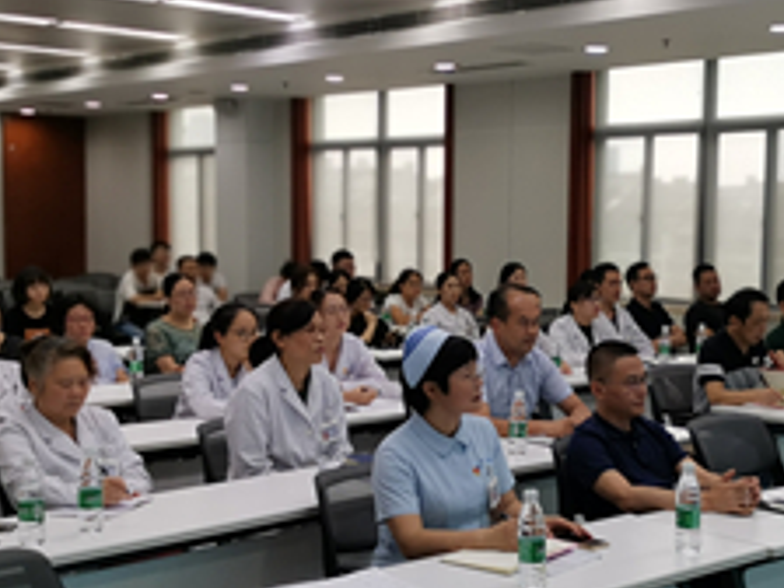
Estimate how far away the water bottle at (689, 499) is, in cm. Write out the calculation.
Endpoints: (688, 458), (688, 554)
True span ≈ 24.8 cm
Span in pixels = 554 − 458 = 96 px
Focal length ≈ 1310 px
Distance from the camera = focal length × true span / span in pixels = 1310 × 24.8 / 96 = 338.4 cm
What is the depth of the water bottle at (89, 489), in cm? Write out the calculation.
Endpoints: (91, 456), (91, 531)
True span ≈ 19.9 cm
Span in pixels = 531 − 456 = 75 px
Distance from the camera = focal length × true span / span in pixels = 1310 × 19.9 / 75 = 347.6 cm
